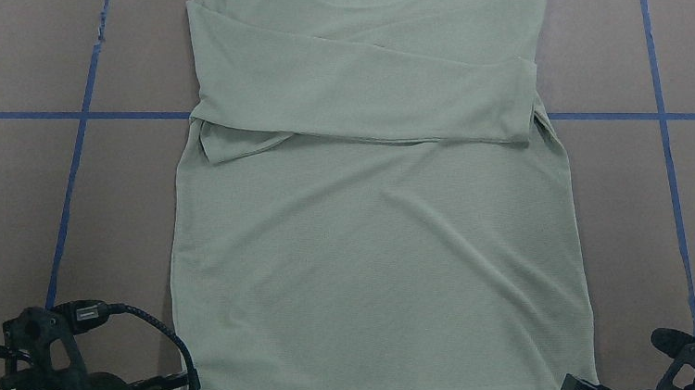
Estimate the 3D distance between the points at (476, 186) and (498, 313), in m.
0.169
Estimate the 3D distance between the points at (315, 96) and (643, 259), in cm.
48.1
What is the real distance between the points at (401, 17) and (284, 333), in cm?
48.1
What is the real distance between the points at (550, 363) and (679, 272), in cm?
20.9
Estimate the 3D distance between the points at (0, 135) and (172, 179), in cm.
25.5
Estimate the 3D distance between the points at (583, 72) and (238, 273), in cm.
55.4
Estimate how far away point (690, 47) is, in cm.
94.0
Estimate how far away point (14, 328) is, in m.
0.505
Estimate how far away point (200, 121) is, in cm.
86.6
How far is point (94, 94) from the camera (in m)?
0.901
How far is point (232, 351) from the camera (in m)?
0.720
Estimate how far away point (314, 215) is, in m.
0.844
